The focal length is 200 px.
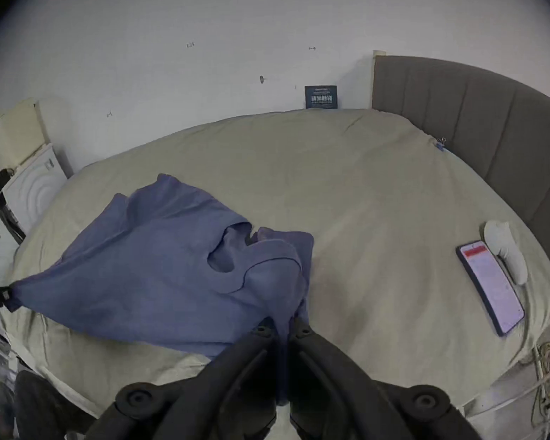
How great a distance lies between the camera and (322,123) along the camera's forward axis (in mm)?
667

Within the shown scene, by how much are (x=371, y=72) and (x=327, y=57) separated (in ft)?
0.83

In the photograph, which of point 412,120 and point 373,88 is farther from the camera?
point 373,88

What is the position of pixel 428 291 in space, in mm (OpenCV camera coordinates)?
(195, 90, 195)

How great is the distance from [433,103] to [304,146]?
458 mm

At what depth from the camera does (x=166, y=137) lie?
3.005ft

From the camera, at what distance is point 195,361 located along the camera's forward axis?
6.50 inches

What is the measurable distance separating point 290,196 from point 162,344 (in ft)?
0.98

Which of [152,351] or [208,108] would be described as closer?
[152,351]

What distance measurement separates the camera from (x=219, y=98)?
922 mm

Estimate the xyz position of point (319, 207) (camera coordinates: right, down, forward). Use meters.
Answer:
(0.073, -0.021, 0.326)

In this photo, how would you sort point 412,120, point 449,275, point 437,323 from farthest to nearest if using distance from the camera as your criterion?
point 412,120 > point 449,275 > point 437,323

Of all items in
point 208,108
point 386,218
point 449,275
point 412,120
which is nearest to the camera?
point 449,275

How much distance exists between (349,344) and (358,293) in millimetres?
63

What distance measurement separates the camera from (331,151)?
0.46 metres

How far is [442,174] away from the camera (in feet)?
1.11

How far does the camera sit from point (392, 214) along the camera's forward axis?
292 millimetres

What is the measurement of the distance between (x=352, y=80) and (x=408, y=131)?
60.2 cm

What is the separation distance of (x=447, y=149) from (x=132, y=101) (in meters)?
1.47

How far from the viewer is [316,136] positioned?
557mm

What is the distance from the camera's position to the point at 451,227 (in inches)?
9.90

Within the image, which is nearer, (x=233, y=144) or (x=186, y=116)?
(x=233, y=144)

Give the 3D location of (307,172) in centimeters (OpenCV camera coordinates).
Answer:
(6.7, -9.9, 40.5)
